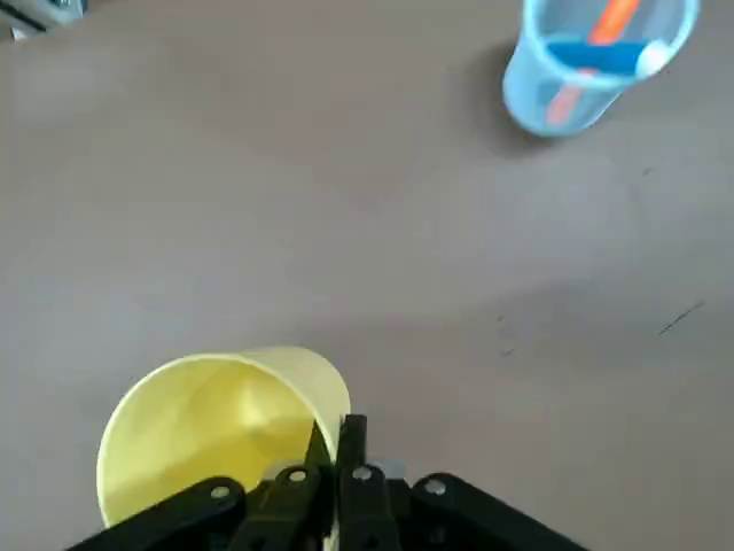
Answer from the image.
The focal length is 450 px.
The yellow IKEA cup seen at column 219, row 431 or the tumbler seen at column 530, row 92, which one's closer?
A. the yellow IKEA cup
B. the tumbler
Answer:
A.
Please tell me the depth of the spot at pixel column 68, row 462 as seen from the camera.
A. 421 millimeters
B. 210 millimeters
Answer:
A.
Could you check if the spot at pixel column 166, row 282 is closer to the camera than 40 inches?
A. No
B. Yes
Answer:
B.
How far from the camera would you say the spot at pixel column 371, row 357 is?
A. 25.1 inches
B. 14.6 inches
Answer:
B.
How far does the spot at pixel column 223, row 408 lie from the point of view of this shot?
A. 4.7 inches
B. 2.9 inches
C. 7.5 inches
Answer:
C.
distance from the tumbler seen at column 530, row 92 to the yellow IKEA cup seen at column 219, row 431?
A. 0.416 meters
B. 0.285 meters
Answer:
B.
